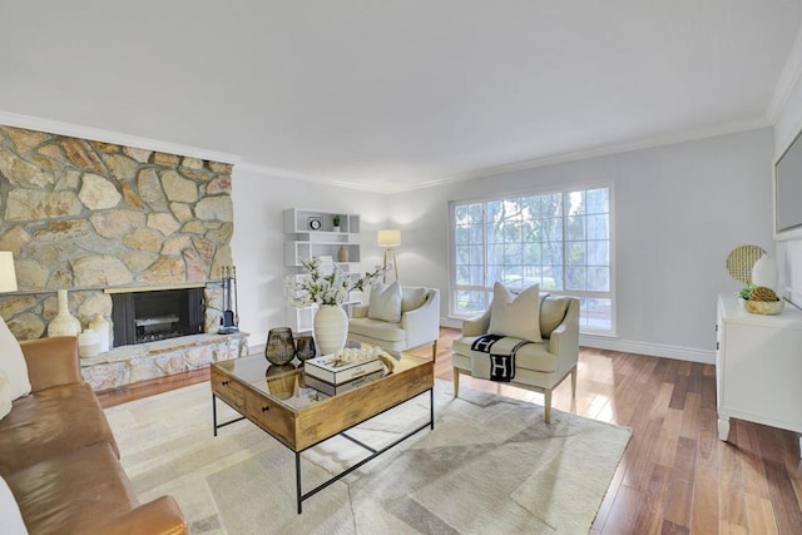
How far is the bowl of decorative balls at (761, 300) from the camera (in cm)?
226.6
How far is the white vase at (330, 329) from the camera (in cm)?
246.9
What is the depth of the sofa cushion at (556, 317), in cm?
292.0
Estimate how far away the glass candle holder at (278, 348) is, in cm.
243.9
